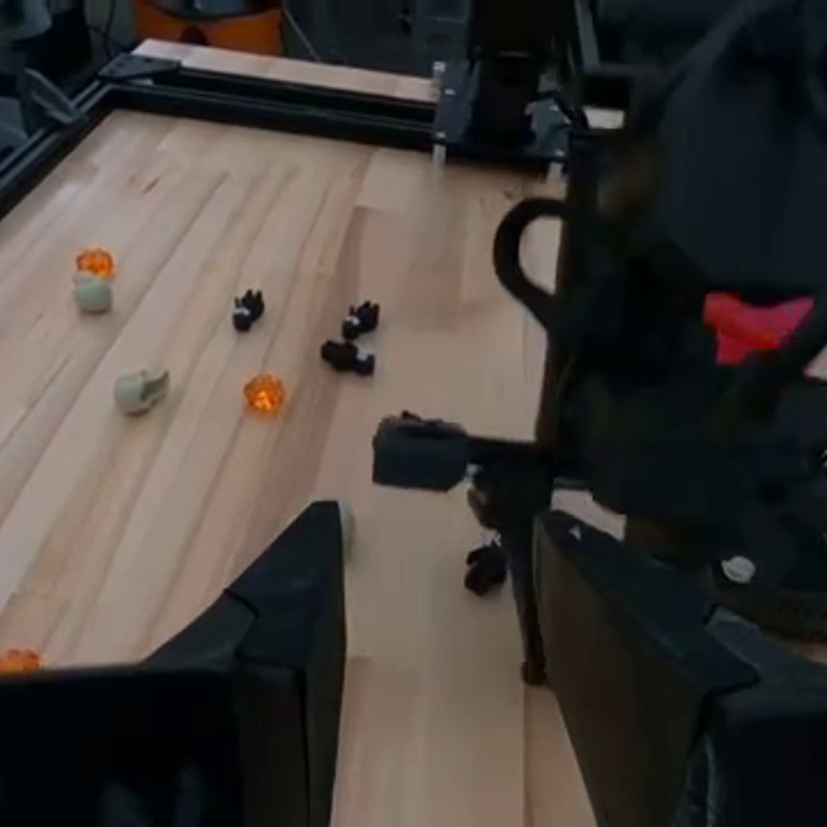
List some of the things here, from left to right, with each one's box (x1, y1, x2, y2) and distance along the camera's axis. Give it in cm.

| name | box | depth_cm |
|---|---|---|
| orange translucent gem | [76, 248, 115, 280] | 49.1 |
| small black plastic part | [232, 289, 266, 333] | 47.8 |
| orange translucent gem | [244, 374, 285, 416] | 42.7 |
| small black plastic part | [319, 340, 377, 377] | 45.4 |
| small black plastic part | [342, 301, 379, 342] | 48.1 |

